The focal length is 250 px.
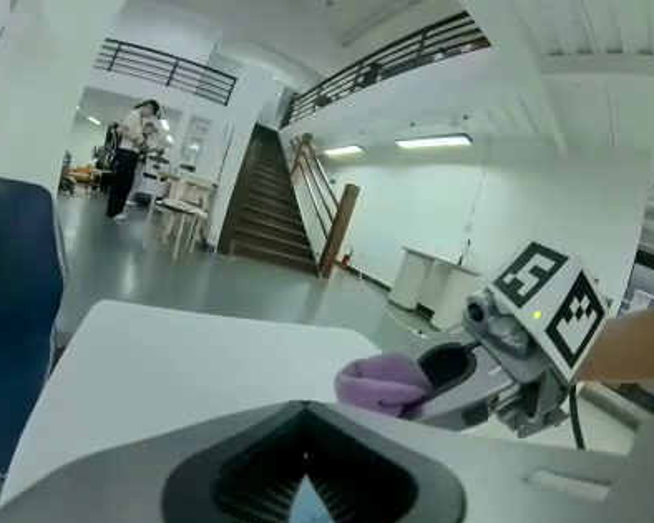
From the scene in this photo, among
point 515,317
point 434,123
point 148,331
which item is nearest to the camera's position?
point 515,317

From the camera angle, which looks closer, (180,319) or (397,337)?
(180,319)

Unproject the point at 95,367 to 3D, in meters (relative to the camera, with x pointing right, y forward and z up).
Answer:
(-0.279, 0.215, -0.127)

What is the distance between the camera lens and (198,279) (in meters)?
1.834

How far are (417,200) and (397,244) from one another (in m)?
0.740

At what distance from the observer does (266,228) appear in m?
3.381

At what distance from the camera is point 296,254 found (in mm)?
3434

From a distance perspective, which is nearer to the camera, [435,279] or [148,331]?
[148,331]

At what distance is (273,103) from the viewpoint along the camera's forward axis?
5.263 m

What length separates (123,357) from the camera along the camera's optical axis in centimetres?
25.6

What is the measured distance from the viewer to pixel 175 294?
1.490 meters

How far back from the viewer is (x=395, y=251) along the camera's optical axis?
12.465 feet

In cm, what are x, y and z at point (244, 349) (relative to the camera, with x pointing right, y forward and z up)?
(-14.1, 40.3, -15.3)

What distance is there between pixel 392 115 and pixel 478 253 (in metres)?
2.295

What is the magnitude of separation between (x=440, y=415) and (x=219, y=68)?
703.9 centimetres

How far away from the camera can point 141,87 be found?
13.110ft

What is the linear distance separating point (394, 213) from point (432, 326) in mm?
1898
